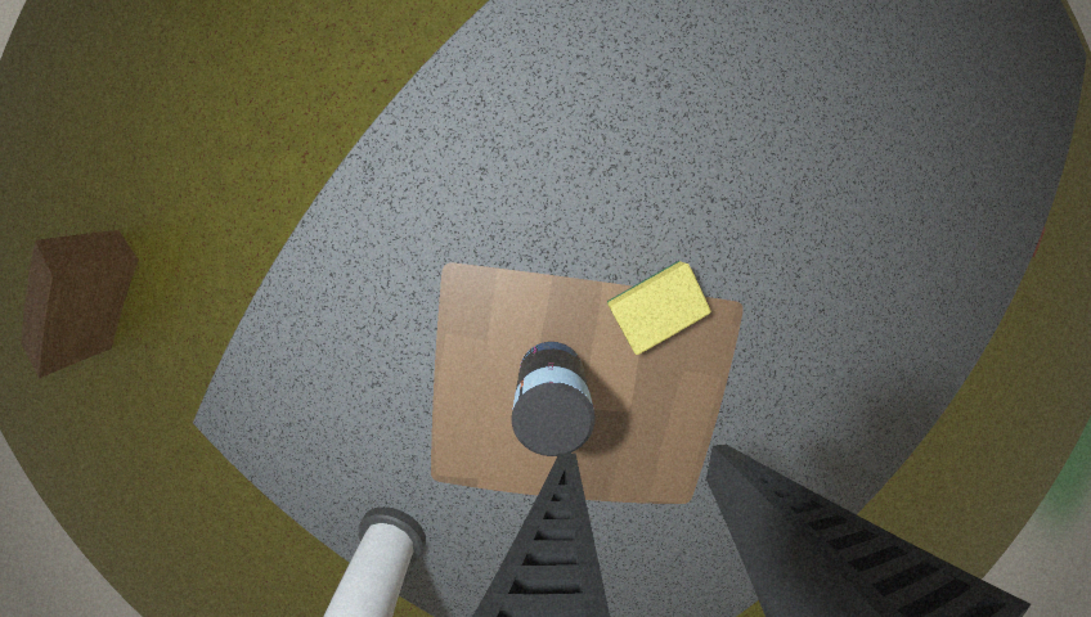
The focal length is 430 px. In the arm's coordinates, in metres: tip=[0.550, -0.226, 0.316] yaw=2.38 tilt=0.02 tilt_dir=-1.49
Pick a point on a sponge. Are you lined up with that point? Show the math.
Sponge: pixel (659, 306)
Where the gripper would land: (572, 286)
Error right in the image ≈ 0.082 m
Error up in the image ≈ -0.015 m
Image right, in the arm's axes = (cos(yaw), sin(yaw)) = (cos(2.38), sin(2.38)) = (-0.724, 0.690)
Image up, in the arm's axes = (-sin(yaw), cos(yaw)) = (-0.690, -0.724)
Move = error right × image right + error up × image up = 0.082 × (-0.724, 0.690) + (-0.015) × (-0.690, -0.724) = (-0.049, 0.067) m
Goal = tip + move = (0.550, -0.226) + (-0.049, 0.067) = (0.501, -0.159) m
Distance to move = √((-0.049)² + 0.067²) = 0.083 m
Lined up (within 0.02 m)? 0.083 ≥ 0.02, so no
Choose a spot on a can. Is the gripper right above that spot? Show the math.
Can: pixel (552, 401)
Where the gripper would land: (572, 286)
Error right in the image ≈ -0.021 m
Error up in the image ≈ -0.070 m
Image right, in the arm's axes = (cos(yaw), sin(yaw)) = (cos(2.38), sin(2.38)) = (-0.724, 0.690)
Image up, in the arm's axes = (-sin(yaw), cos(yaw)) = (-0.690, -0.724)
Move = error right × image right + error up × image up = -0.021 × (-0.724, 0.690) + (-0.070) × (-0.690, -0.724) = (0.064, 0.036) m
Goal = tip + move = (0.550, -0.226) + (0.064, 0.036) = (0.614, -0.190) m
Distance to move = √(0.064² + 0.036²) = 0.073 m
Lined up (within 0.02 m)? 0.073 ≥ 0.02, so no
